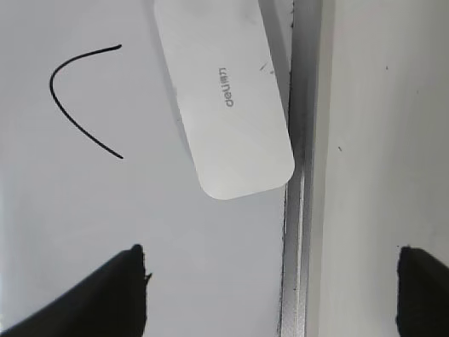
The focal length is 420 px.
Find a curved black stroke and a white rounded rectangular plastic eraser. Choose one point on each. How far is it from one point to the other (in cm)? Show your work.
Curved black stroke: pixel (116, 47), depth ~ 29.0 cm
White rounded rectangular plastic eraser: pixel (213, 38), depth ~ 25.7 cm
Difference in the image plane ~ 7.2 cm
Depth difference = 29.0 - 25.7 = 3.3 cm
Distance = sqrt(difference in the image plane**2 + depth difference**2) = sqrt(7.2**2 + 3.3**2) = 7.9 cm
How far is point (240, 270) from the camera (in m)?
0.312
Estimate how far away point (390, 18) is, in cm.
29.5
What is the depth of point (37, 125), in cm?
29.6
